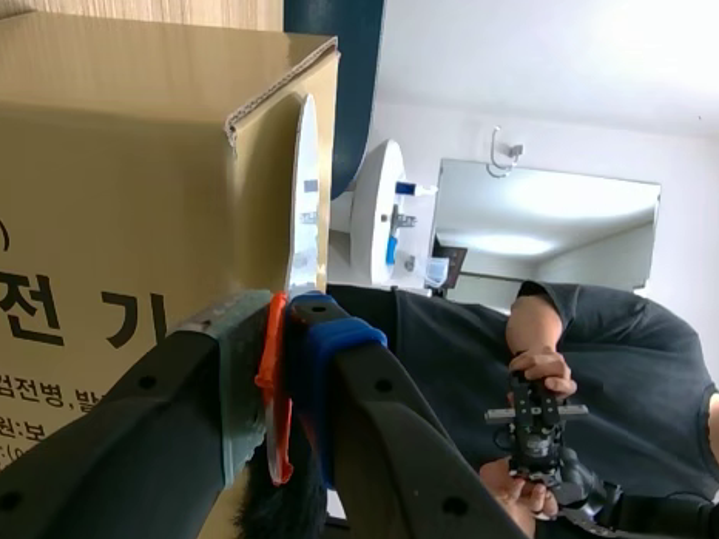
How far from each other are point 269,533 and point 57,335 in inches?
3.06

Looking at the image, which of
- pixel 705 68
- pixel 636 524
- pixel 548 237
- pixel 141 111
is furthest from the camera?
pixel 548 237

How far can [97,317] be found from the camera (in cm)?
13.9

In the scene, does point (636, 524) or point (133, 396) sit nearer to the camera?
point (133, 396)

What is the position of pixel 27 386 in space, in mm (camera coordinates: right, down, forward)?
(-88, 31, 155)

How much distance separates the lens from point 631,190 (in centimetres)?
255.2

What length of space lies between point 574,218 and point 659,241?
35.5 centimetres

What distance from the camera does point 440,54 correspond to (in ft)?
7.23

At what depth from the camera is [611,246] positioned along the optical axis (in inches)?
105.06

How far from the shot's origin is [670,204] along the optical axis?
8.186ft

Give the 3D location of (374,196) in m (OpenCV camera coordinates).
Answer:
(0.052, -0.267, 2.263)

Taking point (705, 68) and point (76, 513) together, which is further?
point (705, 68)

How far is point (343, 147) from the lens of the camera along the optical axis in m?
0.62

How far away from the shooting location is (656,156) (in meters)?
2.52

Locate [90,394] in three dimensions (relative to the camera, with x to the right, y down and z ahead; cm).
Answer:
(-7.0, 3.2, 15.2)

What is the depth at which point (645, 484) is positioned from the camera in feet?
3.18

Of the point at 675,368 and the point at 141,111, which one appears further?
the point at 675,368

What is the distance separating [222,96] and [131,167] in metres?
0.02

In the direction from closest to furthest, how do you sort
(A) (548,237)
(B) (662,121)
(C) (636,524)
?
1. (C) (636,524)
2. (B) (662,121)
3. (A) (548,237)

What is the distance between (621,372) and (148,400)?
1.03 metres

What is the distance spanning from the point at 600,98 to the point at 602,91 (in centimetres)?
4.5

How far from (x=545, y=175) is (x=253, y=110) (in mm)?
2602

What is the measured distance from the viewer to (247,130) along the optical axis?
0.396 feet
